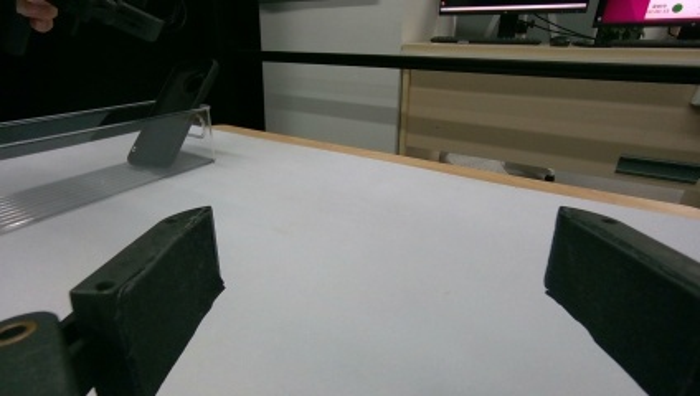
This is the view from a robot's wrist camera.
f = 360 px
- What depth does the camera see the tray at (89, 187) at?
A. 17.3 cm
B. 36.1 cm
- B.
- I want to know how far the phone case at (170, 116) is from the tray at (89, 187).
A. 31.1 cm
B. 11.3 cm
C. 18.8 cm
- B.
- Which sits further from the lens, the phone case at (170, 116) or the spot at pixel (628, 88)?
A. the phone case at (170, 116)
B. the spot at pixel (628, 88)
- B.
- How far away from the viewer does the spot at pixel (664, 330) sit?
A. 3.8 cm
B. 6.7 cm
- B.
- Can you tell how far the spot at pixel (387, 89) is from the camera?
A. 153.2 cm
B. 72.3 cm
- A.
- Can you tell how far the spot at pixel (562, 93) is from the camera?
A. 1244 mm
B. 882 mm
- A.
